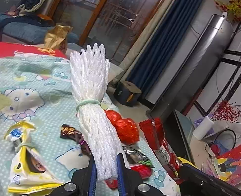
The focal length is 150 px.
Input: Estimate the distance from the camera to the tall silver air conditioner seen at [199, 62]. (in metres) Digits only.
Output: 1.70
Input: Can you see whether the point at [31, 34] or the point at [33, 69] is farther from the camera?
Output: point at [31, 34]
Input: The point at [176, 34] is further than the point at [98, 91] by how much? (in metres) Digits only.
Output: 1.79
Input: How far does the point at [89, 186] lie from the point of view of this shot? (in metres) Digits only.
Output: 0.07
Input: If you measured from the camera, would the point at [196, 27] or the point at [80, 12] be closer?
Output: point at [196, 27]
